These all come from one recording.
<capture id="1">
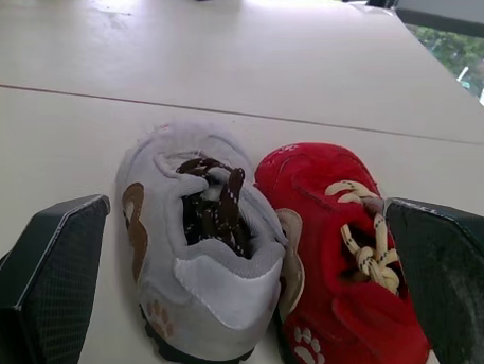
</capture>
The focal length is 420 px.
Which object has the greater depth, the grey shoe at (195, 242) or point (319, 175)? Point (319, 175), I'd say.
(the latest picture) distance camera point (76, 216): Roughly 79 millimeters from the viewpoint.
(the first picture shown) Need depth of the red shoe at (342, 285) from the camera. The camera is 153 millimeters from the red shoe at (342, 285).
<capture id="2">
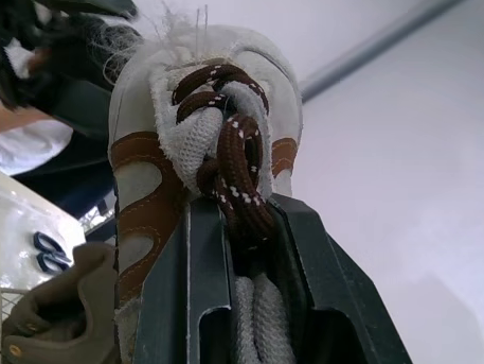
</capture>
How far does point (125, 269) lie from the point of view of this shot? Roughly 100 millimeters from the viewpoint.
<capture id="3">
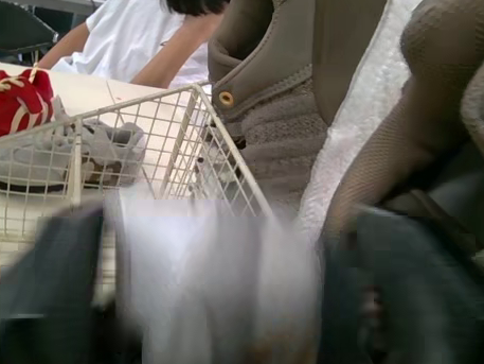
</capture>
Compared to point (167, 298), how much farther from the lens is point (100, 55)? That's about 825 millimeters.
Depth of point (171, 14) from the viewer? Somewhere near 904 millimeters.
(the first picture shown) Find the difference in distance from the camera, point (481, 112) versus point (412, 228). Depth difference is 323 millimeters.
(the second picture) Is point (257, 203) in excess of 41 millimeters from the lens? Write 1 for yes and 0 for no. 1
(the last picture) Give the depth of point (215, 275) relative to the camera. Approximately 80 millimeters.
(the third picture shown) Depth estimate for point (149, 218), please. 88 millimeters or so.
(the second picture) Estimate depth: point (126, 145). Approximately 109 millimeters.
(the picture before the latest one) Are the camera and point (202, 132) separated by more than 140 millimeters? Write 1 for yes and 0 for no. 0
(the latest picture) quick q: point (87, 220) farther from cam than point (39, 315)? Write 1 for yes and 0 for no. 1
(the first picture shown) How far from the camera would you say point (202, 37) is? Around 429 millimeters.
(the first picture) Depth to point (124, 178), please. It's 206 millimeters away.
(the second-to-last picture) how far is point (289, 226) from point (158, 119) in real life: Roughly 39 millimeters in a straight line.
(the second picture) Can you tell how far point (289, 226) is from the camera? The camera is 75 millimeters from point (289, 226).
